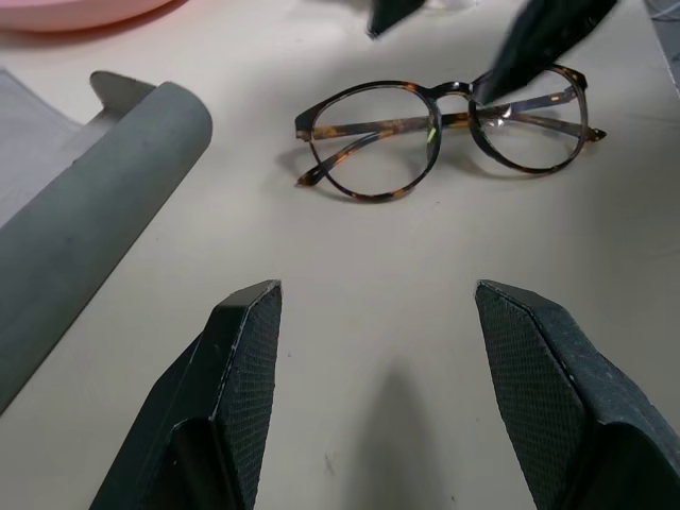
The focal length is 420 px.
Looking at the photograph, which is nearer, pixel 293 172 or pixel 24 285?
pixel 24 285

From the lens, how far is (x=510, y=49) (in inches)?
5.49

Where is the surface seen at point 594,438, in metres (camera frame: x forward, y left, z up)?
(0.058, -0.036, -0.026)

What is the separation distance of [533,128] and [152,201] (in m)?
0.169

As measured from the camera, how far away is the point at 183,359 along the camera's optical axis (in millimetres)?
69

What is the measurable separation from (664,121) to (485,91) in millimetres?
95

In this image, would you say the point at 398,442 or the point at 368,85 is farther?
the point at 368,85

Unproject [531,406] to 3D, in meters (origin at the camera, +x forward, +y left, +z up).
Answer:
(0.073, -0.034, -0.026)

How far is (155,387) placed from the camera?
0.217 ft

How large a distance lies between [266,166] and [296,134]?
20 millimetres

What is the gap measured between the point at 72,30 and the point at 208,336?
0.328 metres

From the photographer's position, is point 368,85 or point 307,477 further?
point 368,85

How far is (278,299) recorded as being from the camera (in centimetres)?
11.6

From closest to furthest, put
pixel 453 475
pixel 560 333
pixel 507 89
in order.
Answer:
1. pixel 560 333
2. pixel 453 475
3. pixel 507 89

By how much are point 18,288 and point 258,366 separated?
0.315 feet

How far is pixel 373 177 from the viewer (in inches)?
7.02

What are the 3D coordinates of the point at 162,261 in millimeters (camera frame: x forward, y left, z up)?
(161, 69, -2)

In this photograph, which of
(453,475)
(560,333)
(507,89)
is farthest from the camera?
(507,89)

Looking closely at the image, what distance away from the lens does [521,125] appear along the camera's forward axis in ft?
0.623

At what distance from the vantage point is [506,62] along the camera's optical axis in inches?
5.58

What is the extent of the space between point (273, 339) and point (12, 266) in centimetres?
8.7

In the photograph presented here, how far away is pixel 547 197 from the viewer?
164 millimetres

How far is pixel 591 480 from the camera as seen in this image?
2.39 inches
